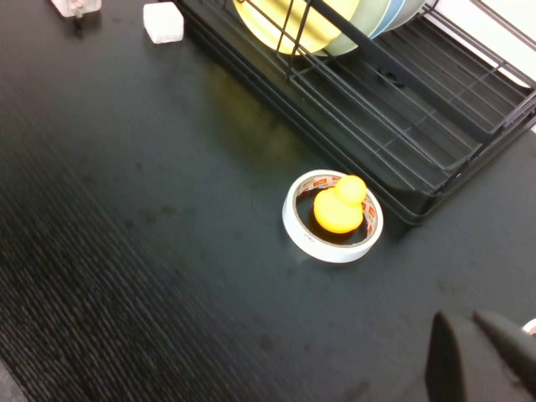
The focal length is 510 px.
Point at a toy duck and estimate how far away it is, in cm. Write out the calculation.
Pixel: (337, 208)
Opposite edges: (335, 233), (343, 176)
Span in pixels = sqrt((343 - 335)^2 + (233 - 176)^2) = 58 px
Actual span: about 5.2 cm
Depth = focal length * actual span / span in pixels = 510 * 5.2 / 58 = 45.7 cm
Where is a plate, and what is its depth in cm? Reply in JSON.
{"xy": [319, 33], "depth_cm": 54.5}
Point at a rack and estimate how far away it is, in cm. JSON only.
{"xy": [408, 110], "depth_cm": 57.6}
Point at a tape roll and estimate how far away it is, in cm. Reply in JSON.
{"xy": [328, 251], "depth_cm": 44.2}
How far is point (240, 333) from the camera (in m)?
0.394
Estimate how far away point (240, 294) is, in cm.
41.3
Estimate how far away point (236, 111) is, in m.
0.529
